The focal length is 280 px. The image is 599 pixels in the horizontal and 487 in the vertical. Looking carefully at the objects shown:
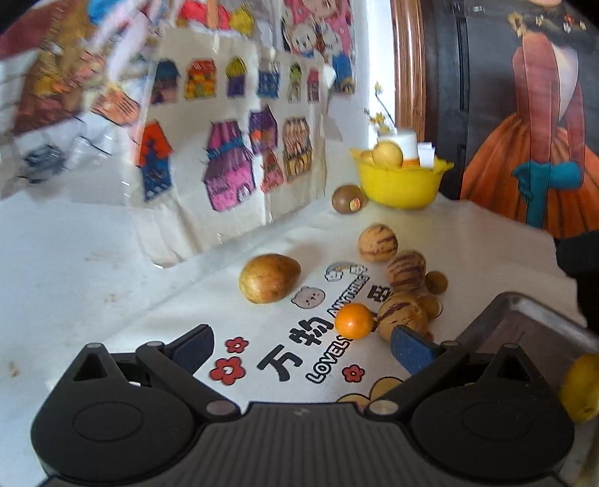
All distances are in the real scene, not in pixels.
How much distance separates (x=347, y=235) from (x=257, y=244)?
0.479 ft

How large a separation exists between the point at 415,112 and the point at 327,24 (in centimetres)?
29.2

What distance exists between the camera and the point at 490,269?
13.35 inches

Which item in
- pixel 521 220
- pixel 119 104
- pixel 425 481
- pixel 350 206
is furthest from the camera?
pixel 521 220

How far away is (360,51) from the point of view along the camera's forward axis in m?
0.500

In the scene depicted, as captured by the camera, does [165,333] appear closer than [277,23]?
Yes

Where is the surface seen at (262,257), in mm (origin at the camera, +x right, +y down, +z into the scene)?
(-41, -2, 283)

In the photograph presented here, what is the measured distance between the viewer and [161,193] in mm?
261

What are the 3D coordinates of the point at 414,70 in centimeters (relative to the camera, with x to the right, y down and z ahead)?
(26.1, -44.0, 49.4)

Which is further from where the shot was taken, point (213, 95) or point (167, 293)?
point (167, 293)

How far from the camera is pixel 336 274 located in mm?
349

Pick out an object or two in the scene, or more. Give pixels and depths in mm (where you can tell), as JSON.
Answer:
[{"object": "brown oval fruit", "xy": [270, 278], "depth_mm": 274}, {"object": "yellow fruit", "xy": [582, 388]}, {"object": "white printed cloth", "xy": [468, 240], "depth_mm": 418}, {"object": "metal tray", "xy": [524, 300], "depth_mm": 256}]

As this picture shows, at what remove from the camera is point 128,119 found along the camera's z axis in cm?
20.2

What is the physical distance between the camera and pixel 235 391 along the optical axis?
0.659ft

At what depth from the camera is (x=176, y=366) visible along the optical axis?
0.260 ft

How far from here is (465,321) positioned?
0.259m

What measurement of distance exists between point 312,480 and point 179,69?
0.318 m

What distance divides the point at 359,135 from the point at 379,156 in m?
0.168
